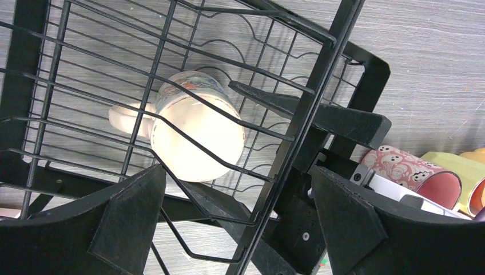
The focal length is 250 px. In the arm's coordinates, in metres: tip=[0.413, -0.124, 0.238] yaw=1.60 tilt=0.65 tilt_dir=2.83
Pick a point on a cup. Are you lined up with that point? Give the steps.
Cup: at (428, 180)
Going straight down, the gripper lands at: (223, 144)
Gap right in the image ≈ 0.288 m
Gap up in the image ≈ -0.085 m
Image right, in the arm's axes = (cos(yaw), sin(yaw)) = (cos(1.60), sin(1.60)) = (-0.029, 1.000)
Image up, in the arm's axes = (-sin(yaw), cos(yaw)) = (-1.000, -0.029)
Move = gap right * image right + gap up * image up = 0.288 * (-0.029, 1.000) + (-0.085) * (-1.000, -0.029) = (0.077, 0.290) m
Goal = tip + move = (0.413, -0.124) + (0.077, 0.290) = (0.490, 0.166) m
Distance to move = sqrt(0.077^2 + 0.290^2) = 0.300 m
Lined up (within 0.02 m)? 0.300 >= 0.02, so no
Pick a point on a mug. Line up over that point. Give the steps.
Mug: at (201, 122)
Going straight down, the gripper lands at: (223, 144)
Gap right in the image ≈ -0.017 m
Gap up in the image ≈ 0.019 m
Image right, in the arm's axes = (cos(yaw), sin(yaw)) = (cos(1.60), sin(1.60)) = (-0.029, 1.000)
Image up, in the arm's axes = (-sin(yaw), cos(yaw)) = (-1.000, -0.029)
Move = gap right * image right + gap up * image up = -0.017 * (-0.029, 1.000) + 0.019 * (-1.000, -0.029) = (-0.019, -0.018) m
Goal = tip + move = (0.413, -0.124) + (-0.019, -0.018) = (0.394, -0.142) m
Distance to move = sqrt((-0.019)^2 + (-0.018)^2) = 0.026 m
Lined up already (within 0.02 m)? 0.026 >= 0.02, so no
